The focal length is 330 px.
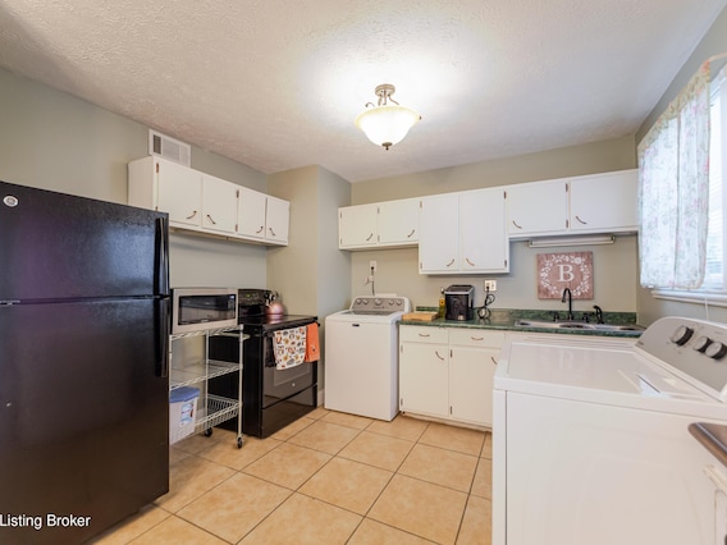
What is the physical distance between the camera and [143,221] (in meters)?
1.74

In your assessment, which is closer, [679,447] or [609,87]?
[679,447]

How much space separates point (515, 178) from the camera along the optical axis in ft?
10.5

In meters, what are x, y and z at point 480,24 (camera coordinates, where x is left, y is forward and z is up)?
(-0.56, 1.57, 1.18)

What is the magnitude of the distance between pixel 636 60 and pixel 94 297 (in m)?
3.09

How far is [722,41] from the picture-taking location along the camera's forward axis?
1.49 meters

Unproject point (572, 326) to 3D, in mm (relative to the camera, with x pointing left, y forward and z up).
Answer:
(-1724, 2722, -448)

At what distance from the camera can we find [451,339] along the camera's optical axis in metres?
2.87

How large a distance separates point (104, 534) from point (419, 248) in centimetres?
297

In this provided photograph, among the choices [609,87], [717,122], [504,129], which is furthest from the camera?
[504,129]

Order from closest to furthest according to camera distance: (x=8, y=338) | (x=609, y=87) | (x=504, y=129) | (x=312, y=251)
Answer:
1. (x=8, y=338)
2. (x=609, y=87)
3. (x=504, y=129)
4. (x=312, y=251)

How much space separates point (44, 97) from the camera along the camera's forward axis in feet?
6.47

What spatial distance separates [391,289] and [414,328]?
2.47ft

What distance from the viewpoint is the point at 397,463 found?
7.57 feet

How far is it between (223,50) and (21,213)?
3.96ft

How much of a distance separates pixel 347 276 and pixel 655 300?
272cm

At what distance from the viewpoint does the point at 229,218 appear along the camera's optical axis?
282 centimetres

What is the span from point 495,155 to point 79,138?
131 inches

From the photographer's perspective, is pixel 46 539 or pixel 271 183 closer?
pixel 46 539

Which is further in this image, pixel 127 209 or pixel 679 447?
pixel 127 209

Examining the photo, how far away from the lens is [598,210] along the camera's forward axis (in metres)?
2.65

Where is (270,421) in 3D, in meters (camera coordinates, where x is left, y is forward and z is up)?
(0.78, 2.71, -1.24)

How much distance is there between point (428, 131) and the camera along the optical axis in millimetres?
2626
